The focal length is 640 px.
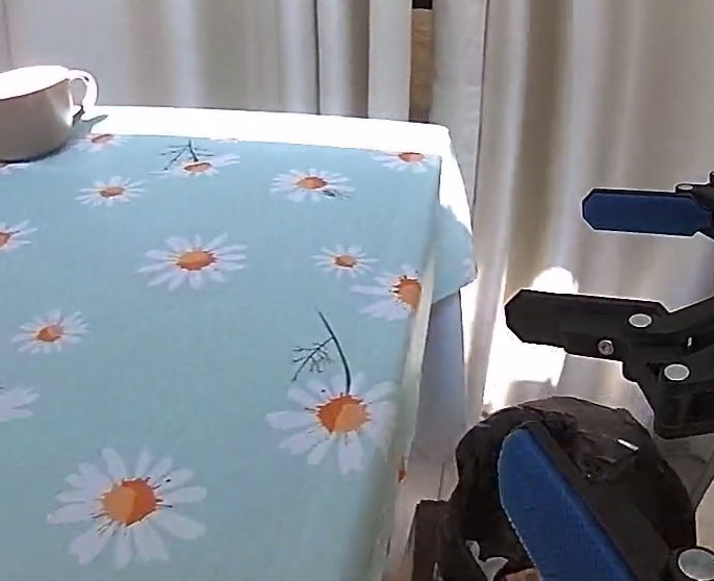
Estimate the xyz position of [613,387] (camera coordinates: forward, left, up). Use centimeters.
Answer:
(111.7, -48.0, -18.1)

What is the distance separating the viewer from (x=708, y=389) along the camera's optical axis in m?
0.148

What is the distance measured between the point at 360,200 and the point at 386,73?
47.8cm

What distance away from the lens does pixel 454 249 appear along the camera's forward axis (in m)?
0.629

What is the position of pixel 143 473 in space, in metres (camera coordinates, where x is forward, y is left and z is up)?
(0.244, 0.085, -0.076)

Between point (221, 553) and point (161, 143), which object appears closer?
point (221, 553)

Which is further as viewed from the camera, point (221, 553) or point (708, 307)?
point (221, 553)

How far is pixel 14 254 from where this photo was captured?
0.383 metres

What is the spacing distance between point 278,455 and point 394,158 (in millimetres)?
333

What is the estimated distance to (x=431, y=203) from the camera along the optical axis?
464mm

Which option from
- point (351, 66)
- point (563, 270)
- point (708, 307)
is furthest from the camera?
point (563, 270)

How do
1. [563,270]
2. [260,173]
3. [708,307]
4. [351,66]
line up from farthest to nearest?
[563,270]
[351,66]
[260,173]
[708,307]

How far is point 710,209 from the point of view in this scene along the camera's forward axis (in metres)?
0.240

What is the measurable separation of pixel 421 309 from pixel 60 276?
218 mm

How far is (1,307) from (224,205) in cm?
17.8

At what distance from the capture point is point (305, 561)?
21.6 cm

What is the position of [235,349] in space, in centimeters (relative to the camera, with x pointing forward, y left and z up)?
(31.6, 6.0, -3.0)

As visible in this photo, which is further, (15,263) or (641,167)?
(641,167)

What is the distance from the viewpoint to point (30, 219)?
0.425 metres

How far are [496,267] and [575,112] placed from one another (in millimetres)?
264

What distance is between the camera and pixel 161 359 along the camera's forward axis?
12.02 inches

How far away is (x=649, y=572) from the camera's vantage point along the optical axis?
0.074m

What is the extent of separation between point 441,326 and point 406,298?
34.0 cm
